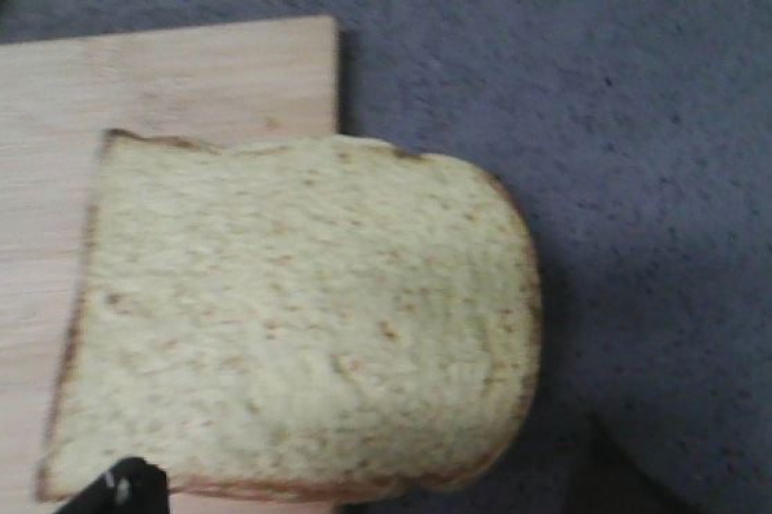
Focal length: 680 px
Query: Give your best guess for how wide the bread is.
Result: 0.143m.
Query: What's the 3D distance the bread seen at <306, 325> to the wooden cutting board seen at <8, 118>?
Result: 0.141m.
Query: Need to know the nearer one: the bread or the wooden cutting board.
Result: The bread.
